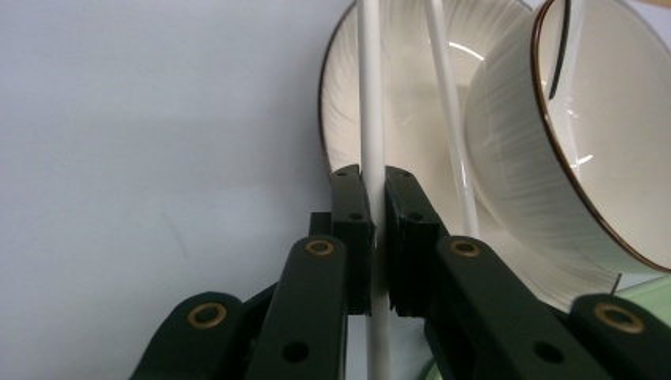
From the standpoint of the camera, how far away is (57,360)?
4.27 inches

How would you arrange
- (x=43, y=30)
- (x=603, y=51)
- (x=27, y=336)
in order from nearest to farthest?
1. (x=27, y=336)
2. (x=43, y=30)
3. (x=603, y=51)

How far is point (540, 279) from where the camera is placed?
0.171 meters

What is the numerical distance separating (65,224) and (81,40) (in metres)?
0.071

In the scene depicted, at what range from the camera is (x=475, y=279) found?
6.3 centimetres

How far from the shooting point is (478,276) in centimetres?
6.4

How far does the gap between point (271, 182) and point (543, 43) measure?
0.389 feet

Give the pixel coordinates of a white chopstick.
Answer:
(367,95)

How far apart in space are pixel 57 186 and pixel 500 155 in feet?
0.507

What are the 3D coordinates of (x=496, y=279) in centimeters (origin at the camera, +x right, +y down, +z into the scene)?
(3.0, 1.6, 6.3)

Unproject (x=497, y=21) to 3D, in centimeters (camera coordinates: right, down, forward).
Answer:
(8.6, -9.0, 18.1)

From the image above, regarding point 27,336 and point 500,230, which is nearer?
point 27,336

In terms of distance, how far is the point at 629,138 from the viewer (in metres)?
0.166

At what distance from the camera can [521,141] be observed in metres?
0.110

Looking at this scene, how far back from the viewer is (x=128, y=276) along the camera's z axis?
12.0cm

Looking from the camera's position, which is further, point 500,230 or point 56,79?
point 500,230

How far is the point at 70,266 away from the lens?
11.5 cm

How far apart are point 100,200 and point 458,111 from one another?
0.154 metres
